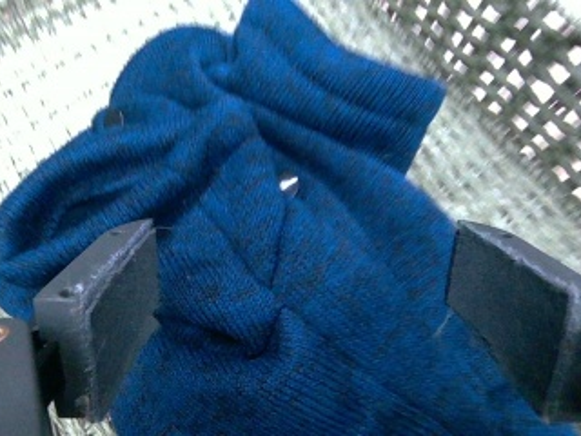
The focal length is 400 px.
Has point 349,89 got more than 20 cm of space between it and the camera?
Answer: No
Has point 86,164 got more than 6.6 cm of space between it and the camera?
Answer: Yes
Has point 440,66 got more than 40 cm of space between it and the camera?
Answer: No
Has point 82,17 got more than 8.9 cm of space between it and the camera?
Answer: Yes
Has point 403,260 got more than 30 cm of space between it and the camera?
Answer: No
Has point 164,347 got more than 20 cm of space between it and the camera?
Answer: No
